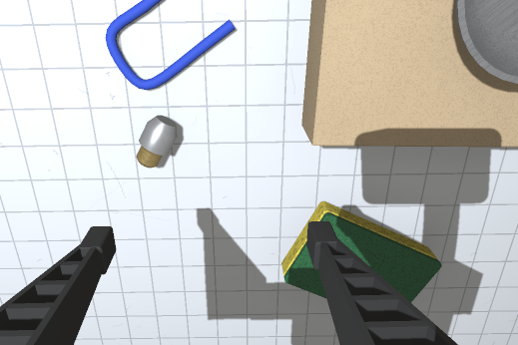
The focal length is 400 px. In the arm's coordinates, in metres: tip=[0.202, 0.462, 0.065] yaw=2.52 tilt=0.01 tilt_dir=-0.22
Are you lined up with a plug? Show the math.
Plug: pixel (156, 141)
Going straight down, the gripper lands at: (220, 141)
Offset right in the picture ≈ -0.040 m
Offset up in the picture ≈ 0.008 m
Picture right, in the arm's axes = (cos(yaw), sin(yaw)) = (cos(2.52), sin(2.52)) = (-0.813, 0.582)
Picture up, in the arm's axes = (-sin(yaw), cos(yaw)) = (-0.582, -0.813)
Move = offset right * picture right + offset up * picture up = -0.040 * (-0.813, 0.582) + 0.008 * (-0.582, -0.813) = (0.028, -0.030) m
Target = tip + move = (0.202, 0.462) + (0.028, -0.030) = (0.230, 0.432) m
Distance to move = sqrt(0.028^2 + (-0.030)^2) = 0.041 m
Lined up (within 0.02 m)? 0.041 >= 0.02, so no
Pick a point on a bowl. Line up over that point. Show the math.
Bowl: pixel (509, 13)
Going straight down, the gripper lands at: (220, 141)
Offset right in the picture ≈ 0.149 m
Offset up in the picture ≈ 0.082 m
Picture right, in the arm's axes = (cos(yaw), sin(yaw)) = (cos(2.52), sin(2.52)) = (-0.813, 0.582)
Picture up, in the arm's axes = (-sin(yaw), cos(yaw)) = (-0.582, -0.813)
Move = offset right * picture right + offset up * picture up = 0.149 * (-0.813, 0.582) + 0.082 * (-0.582, -0.813) = (-0.169, 0.020) m
Target = tip + move = (0.202, 0.462) + (-0.169, 0.020) = (0.033, 0.482) m
Distance to move = sqrt((-0.169)^2 + 0.020^2) = 0.170 m
Lined up before moving (within 0.02 m)? 0.170 >= 0.02, so no
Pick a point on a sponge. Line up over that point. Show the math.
Sponge: pixel (370, 245)
Going straight down, the gripper lands at: (220, 141)
Offset right in the picture ≈ 0.107 m
Offset up in the picture ≈ -0.072 m
Picture right, in the arm's axes = (cos(yaw), sin(yaw)) = (cos(2.52), sin(2.52)) = (-0.813, 0.582)
Picture up, in the arm's axes = (-sin(yaw), cos(yaw)) = (-0.582, -0.813)
Move = offset right * picture right + offset up * picture up = 0.107 * (-0.813, 0.582) + (-0.072) * (-0.582, -0.813) = (-0.045, 0.121) m
Target = tip + move = (0.202, 0.462) + (-0.045, 0.121) = (0.157, 0.583) m
Distance to move = sqrt((-0.045)^2 + 0.121^2) = 0.129 m
Lined up before moving (within 0.02 m)? 0.129 >= 0.02, so no
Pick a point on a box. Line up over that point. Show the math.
Box: pixel (406, 61)
Going straight down, the gripper lands at: (220, 141)
Offset right in the picture ≈ 0.103 m
Offset up in the picture ≈ 0.059 m
Picture right, in the arm's axes = (cos(yaw), sin(yaw)) = (cos(2.52), sin(2.52)) = (-0.813, 0.582)
Picture up, in the arm's axes = (-sin(yaw), cos(yaw)) = (-0.582, -0.813)
Move = offset right * picture right + offset up * picture up = 0.103 * (-0.813, 0.582) + 0.059 * (-0.582, -0.813) = (-0.118, 0.012) m
Target = tip + move = (0.202, 0.462) + (-0.118, 0.012) = (0.084, 0.474) m
Distance to move = sqrt((-0.118)^2 + 0.012^2) = 0.119 m
Lined up before moving (within 0.02 m)? 0.119 >= 0.02, so no
